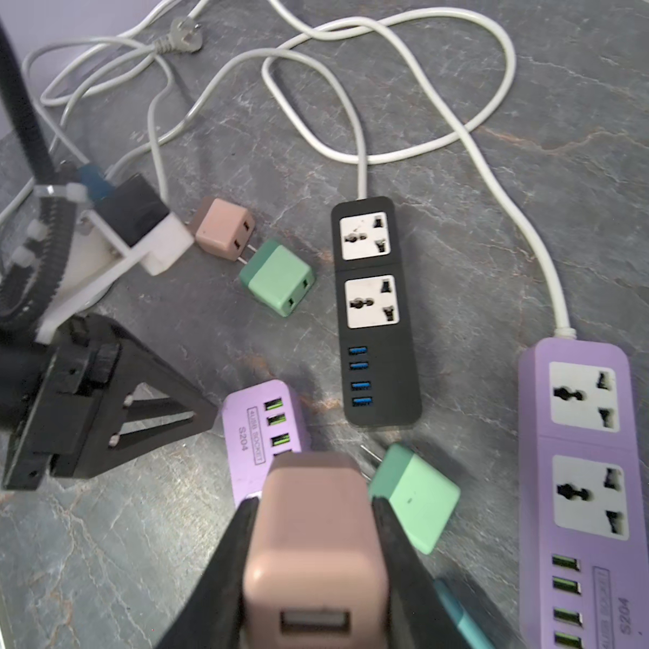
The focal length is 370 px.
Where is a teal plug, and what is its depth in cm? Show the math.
Location: (278, 278)
Opposite edges: (259, 300), (294, 254)
Size in the image = √((294 - 259)² + (300 - 254)²) = 58 px
Physical size ≈ 4.3 cm
Depth = focal length × physical size / size in the image = 370 × 4.3 / 58 = 27.4 cm
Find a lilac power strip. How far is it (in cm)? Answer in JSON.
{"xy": [584, 577], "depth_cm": 18.2}
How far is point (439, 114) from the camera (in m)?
0.335
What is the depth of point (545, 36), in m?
0.340
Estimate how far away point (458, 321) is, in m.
0.268
